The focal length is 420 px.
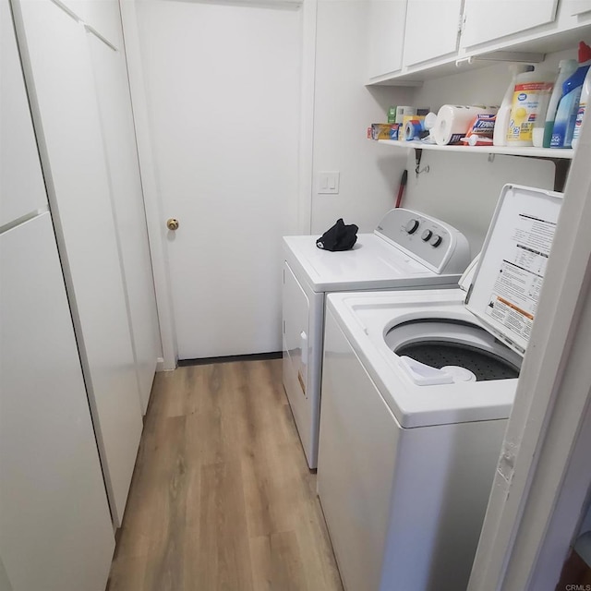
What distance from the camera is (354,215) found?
2588mm

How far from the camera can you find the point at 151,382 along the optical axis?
2465mm

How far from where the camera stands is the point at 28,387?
3.06 ft

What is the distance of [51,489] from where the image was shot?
1019 mm

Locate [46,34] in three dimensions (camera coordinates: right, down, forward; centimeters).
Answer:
(-65, -68, 110)

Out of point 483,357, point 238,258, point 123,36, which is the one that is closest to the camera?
point 483,357

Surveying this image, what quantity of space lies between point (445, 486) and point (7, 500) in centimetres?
93

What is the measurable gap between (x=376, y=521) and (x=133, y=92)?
2.20m

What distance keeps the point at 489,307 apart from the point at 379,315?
34 cm

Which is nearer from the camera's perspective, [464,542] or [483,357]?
[464,542]

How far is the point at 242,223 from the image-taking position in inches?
99.7

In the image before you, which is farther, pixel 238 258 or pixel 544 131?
pixel 238 258

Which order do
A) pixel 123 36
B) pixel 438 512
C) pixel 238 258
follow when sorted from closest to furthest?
pixel 438 512 < pixel 123 36 < pixel 238 258

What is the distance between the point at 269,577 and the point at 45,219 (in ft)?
4.57

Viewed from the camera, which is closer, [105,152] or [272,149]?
[105,152]

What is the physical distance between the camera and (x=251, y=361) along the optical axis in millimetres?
2857

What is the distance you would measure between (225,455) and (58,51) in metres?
1.73

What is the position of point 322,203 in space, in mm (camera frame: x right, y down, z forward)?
(164, -553, 2529)

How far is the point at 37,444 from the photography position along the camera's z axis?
3.14 ft

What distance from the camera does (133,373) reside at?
193cm

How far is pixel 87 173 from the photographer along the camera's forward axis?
1.41 metres

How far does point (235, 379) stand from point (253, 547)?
3.77ft

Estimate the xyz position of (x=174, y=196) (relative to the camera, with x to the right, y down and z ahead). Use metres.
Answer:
(-0.69, -0.57, 2.40)
